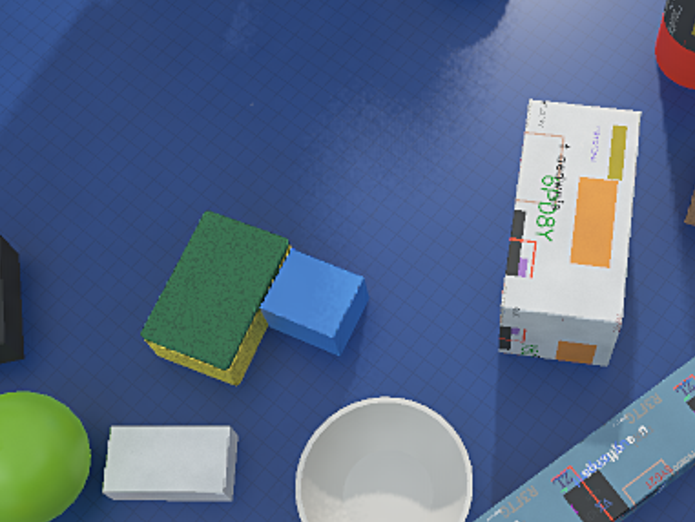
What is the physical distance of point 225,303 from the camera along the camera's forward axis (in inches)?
25.58

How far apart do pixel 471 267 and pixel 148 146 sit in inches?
9.25

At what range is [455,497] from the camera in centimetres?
61.0

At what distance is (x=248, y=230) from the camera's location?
667 mm

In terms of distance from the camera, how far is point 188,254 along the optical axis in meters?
0.665

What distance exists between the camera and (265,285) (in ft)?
2.138

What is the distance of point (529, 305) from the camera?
0.586 m

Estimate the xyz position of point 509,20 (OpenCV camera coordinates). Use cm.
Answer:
(11.4, -16.8, 75.2)

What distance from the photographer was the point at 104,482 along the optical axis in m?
0.629

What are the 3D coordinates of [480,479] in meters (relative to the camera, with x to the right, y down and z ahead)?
(0.078, 0.127, 0.628)

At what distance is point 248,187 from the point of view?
0.722m
